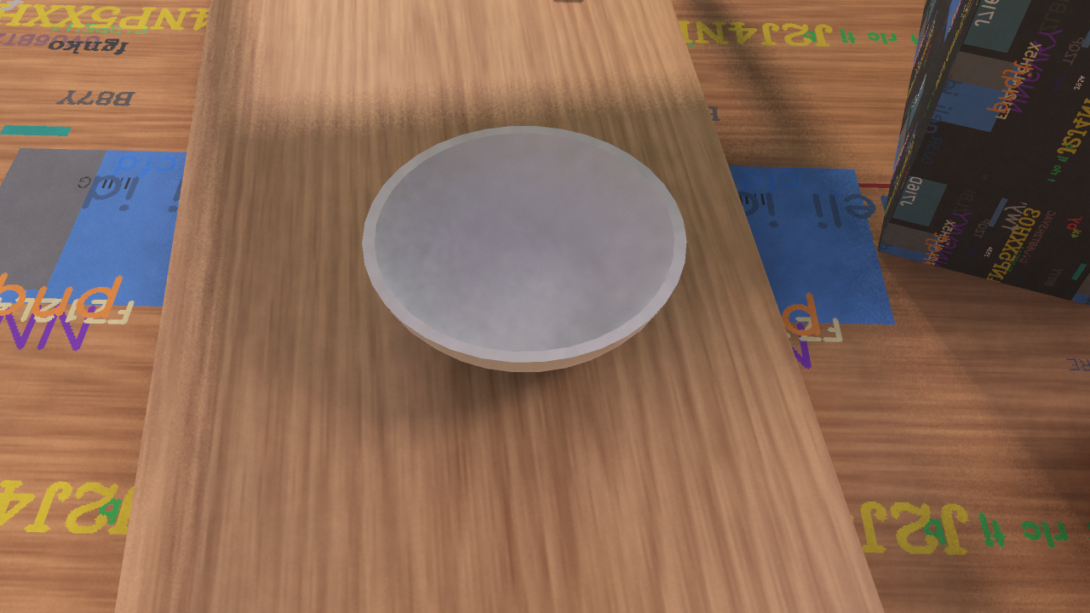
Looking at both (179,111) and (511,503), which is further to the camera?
(179,111)

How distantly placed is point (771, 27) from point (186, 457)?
0.833 feet

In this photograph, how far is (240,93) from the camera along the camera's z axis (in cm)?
31.6

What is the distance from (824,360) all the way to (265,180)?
167 mm

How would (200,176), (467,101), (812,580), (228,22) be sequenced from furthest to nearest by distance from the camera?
1. (228,22)
2. (467,101)
3. (200,176)
4. (812,580)

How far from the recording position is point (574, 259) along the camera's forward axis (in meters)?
0.268

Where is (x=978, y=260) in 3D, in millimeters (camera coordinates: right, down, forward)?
(124, -13, 283)

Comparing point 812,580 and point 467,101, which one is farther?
point 467,101

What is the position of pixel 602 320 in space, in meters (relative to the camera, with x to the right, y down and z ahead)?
(0.015, 0.004, 0.253)

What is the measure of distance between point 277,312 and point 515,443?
0.244ft

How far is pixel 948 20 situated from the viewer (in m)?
0.280

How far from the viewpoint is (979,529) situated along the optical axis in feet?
0.778

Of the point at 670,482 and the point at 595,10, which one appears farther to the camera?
the point at 595,10

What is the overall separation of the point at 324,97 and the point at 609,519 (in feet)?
0.556

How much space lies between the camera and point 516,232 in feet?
0.897

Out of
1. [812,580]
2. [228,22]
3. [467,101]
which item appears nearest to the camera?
[812,580]

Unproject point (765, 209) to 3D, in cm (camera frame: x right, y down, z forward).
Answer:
(6.8, -3.0, 30.5)

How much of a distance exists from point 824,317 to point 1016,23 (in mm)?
90

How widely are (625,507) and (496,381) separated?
1.81 inches

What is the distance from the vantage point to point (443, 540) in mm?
219

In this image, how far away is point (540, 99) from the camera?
0.316 meters

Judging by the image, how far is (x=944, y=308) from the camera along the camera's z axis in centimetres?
28.1

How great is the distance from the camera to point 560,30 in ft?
1.116
